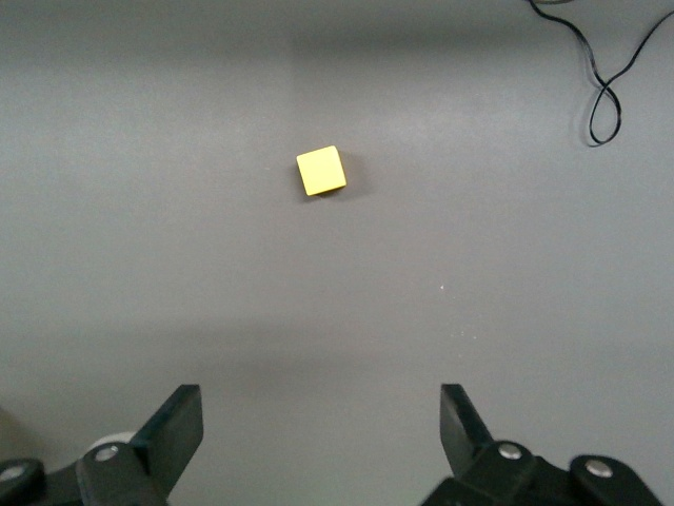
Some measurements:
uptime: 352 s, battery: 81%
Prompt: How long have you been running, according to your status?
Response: 352 seconds

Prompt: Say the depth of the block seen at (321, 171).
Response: Depth: 501 millimetres.

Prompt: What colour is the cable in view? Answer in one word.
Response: Black

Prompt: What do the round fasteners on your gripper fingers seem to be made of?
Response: They seem to be made of shiny metal.

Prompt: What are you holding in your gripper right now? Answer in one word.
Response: Nothing

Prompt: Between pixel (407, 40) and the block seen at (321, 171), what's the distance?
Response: It's about 205 millimetres.

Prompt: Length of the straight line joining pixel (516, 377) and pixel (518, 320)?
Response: Around 84 millimetres, point to point.

